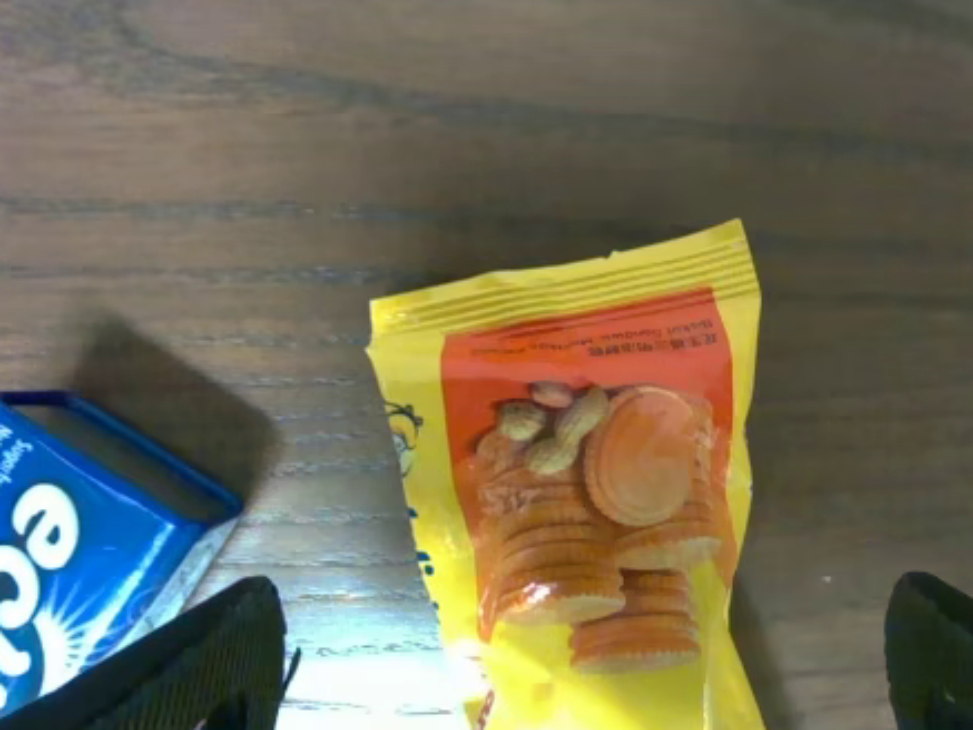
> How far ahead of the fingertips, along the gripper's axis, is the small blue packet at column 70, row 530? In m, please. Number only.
0.017
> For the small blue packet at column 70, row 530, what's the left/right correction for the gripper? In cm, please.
left 7.7
